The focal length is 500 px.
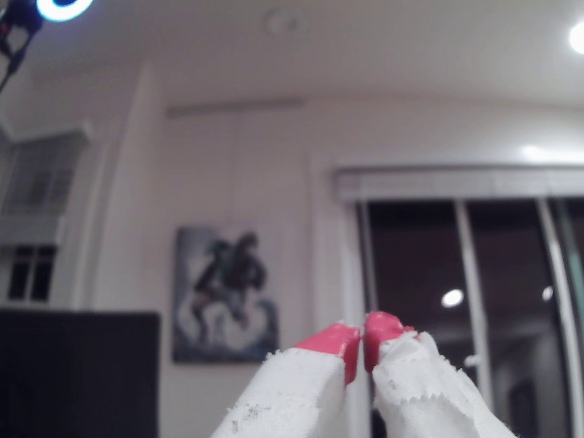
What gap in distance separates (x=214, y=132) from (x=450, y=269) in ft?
2.907

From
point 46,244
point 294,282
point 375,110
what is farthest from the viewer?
point 375,110

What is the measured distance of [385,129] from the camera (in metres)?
1.604

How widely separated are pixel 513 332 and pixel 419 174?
58.3cm

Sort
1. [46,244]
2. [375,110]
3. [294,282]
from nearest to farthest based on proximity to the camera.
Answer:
[46,244] → [294,282] → [375,110]

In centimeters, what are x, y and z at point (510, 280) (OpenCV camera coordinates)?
(68.5, 19.1, 144.5)

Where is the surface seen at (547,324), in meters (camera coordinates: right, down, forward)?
(0.803, 0.334, 1.377)

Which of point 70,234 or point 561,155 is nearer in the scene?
point 70,234

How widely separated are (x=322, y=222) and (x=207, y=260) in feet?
1.167

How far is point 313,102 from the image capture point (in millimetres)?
1672

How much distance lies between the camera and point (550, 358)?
1.333m

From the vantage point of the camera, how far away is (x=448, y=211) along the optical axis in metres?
1.545

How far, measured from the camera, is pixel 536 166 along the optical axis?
152.2cm

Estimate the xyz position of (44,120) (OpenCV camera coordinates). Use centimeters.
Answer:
(-81.2, -32.4, 140.8)

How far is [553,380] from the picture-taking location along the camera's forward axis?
1.304m

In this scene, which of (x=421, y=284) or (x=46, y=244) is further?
(x=421, y=284)

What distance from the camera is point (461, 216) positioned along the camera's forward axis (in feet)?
5.030

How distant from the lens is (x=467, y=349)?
1364 mm

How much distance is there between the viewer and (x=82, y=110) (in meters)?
1.406

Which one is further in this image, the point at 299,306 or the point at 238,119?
the point at 238,119

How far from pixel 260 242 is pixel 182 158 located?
40.7 cm

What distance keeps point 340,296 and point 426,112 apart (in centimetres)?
70.8

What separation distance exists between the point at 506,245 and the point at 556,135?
1.546 feet
